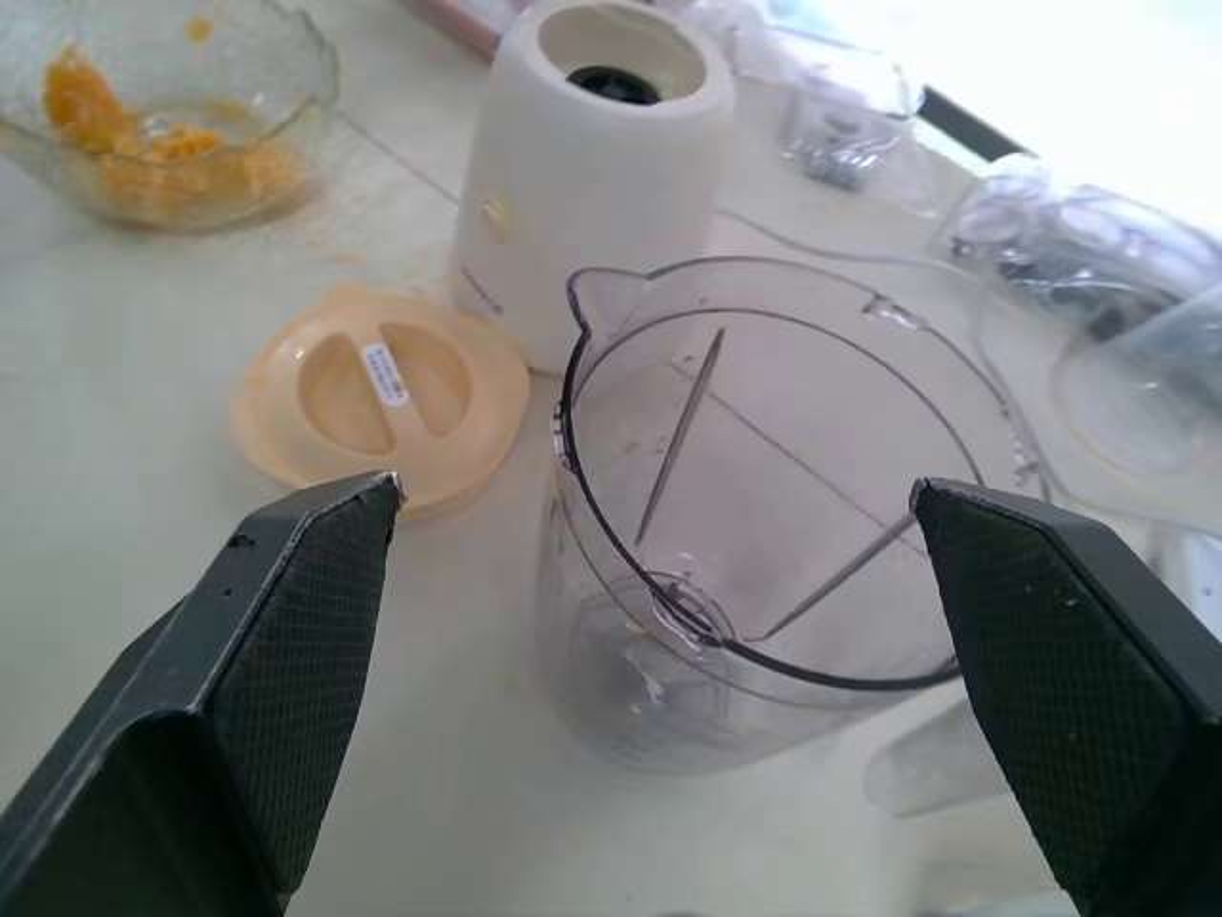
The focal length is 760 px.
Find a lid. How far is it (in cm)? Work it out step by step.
Position in the image: (375, 381)
Opposite edges: (266, 348), (502, 456)
Span in pixels = √((502 - 266)² + (456 - 348)²) = 260 px
Real span ≈ 12.1 cm
Distance = focal length × real span / span in pixels = 760 × 12.1 / 260 = 35.4 cm
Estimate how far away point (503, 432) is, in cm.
35.6
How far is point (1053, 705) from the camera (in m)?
0.071
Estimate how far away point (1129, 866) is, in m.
0.062
